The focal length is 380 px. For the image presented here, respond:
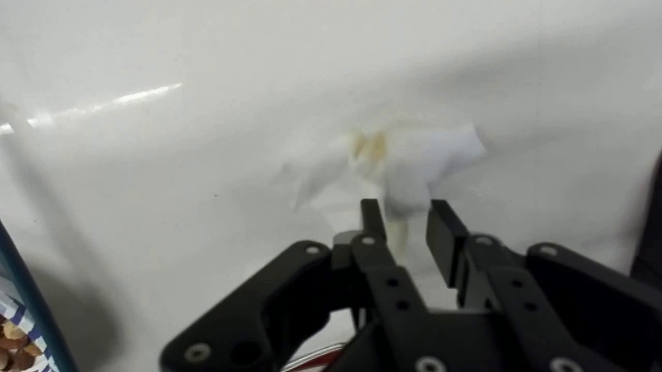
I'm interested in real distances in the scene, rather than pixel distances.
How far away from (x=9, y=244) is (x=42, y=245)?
0.04 meters

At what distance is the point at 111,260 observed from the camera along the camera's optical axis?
0.24 metres

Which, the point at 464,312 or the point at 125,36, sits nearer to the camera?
the point at 464,312

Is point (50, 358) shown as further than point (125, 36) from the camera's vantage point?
Yes

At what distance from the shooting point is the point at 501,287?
9.6 cm

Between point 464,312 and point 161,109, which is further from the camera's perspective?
point 161,109

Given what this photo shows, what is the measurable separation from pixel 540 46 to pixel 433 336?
17.0 cm

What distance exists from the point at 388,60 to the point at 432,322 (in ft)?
0.46

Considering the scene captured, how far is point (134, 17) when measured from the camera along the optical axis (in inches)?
6.88

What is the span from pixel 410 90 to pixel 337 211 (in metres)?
0.08

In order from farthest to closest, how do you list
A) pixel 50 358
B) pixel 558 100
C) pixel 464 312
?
pixel 50 358, pixel 558 100, pixel 464 312

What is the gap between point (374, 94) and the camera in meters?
0.20

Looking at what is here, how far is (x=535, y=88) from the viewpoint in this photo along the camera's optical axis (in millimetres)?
197

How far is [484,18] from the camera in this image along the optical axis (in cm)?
18.0

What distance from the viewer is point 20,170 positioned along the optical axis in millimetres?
207

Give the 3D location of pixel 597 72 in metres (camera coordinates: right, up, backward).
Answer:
(0.134, 0.059, -0.194)

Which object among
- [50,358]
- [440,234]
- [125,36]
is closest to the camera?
[440,234]

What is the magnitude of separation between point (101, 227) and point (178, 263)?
0.05m

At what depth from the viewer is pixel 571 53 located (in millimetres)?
189

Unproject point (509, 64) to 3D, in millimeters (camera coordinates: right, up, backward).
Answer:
(88, 62, -191)

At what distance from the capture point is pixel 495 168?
218mm

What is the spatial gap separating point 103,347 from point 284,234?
0.17 metres

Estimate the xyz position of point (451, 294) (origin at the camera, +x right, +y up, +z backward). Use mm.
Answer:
(81, -74, -262)
